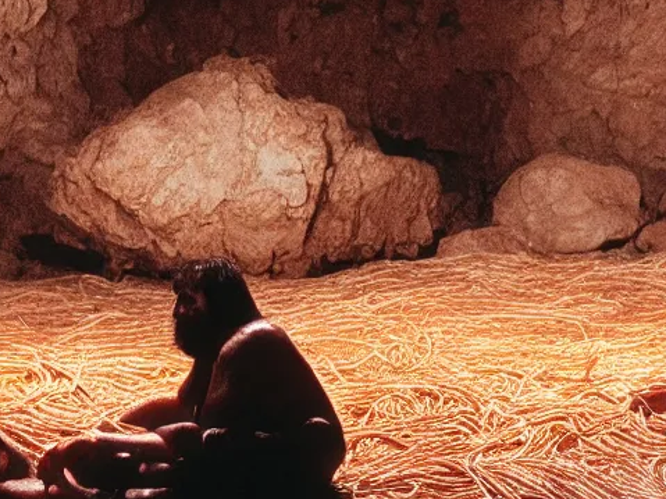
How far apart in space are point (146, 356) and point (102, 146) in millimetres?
1923

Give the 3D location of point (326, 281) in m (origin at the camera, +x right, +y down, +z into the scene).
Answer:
(-0.04, 0.18, 7.57)

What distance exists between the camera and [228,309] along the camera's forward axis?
4.11 meters

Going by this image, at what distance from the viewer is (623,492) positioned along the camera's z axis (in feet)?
14.0

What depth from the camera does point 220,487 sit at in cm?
389

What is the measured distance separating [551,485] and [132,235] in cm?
397

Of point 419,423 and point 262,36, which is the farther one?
point 262,36

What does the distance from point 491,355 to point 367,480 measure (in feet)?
5.42

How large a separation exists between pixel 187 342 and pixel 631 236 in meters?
4.46

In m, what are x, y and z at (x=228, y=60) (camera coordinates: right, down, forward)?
(-0.62, -1.13, 8.20)

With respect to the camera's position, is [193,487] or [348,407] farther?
[348,407]

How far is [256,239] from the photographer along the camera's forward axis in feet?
25.0

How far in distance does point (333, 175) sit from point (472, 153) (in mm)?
1560

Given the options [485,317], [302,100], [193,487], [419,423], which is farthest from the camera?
[302,100]

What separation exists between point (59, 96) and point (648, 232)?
358cm

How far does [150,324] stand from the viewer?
6.78m

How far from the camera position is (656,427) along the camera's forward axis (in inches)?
191

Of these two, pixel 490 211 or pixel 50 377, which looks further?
pixel 490 211

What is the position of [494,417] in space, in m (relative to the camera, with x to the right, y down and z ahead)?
(0.61, 0.63, 5.05)

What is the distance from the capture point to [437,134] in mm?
8893

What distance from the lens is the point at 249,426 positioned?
393 centimetres

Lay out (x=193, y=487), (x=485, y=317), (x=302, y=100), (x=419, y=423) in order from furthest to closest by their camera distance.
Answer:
(x=302, y=100)
(x=485, y=317)
(x=419, y=423)
(x=193, y=487)

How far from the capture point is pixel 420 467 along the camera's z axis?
4529 millimetres
